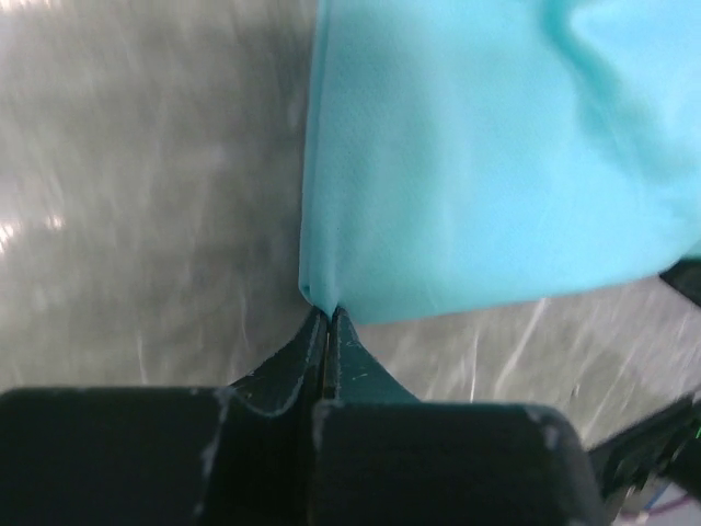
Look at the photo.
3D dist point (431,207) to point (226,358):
9 centimeters
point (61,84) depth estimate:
10 centimeters
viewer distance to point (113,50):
10 centimeters
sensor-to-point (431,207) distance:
15 centimeters
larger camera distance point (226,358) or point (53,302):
Point (226,358)
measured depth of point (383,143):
14 centimeters
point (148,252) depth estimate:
12 centimeters
